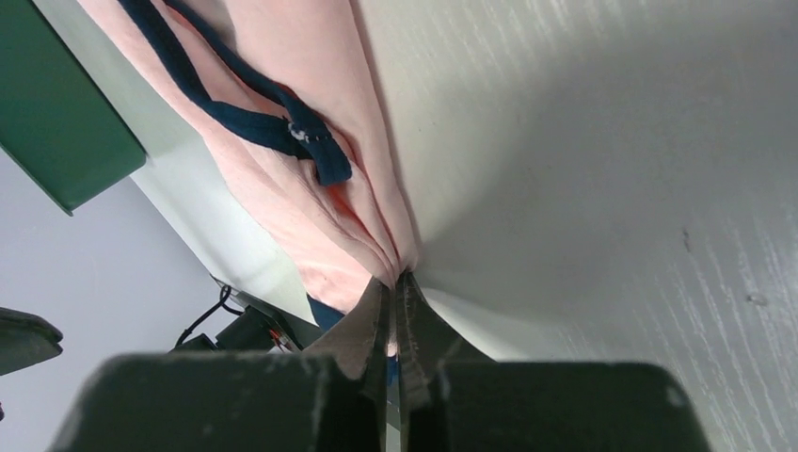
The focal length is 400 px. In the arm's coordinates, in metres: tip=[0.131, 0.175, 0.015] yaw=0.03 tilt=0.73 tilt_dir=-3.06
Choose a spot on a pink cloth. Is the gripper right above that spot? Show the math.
Pink cloth: at (339, 226)
Going straight down, the gripper lands at: (394, 268)
Gap right in the image ~ -0.008 m
Gap up in the image ~ 0.034 m
Image right, in the arm's axes = (cos(yaw), sin(yaw)) = (cos(0.03), sin(0.03)) = (1.000, 0.030)
Image up, in the arm's axes = (-sin(yaw), cos(yaw)) = (-0.030, 1.000)
Move = gap right * image right + gap up * image up = -0.008 * (1.000, 0.030) + 0.034 * (-0.030, 1.000) = (-0.009, 0.034) m
Target = tip + move = (0.131, 0.175) + (-0.009, 0.034) = (0.122, 0.209) m
Distance to move = sqrt((-0.009)**2 + 0.034**2) = 0.035 m
Lined up (within 0.02 m)? 0.035 >= 0.02, so no
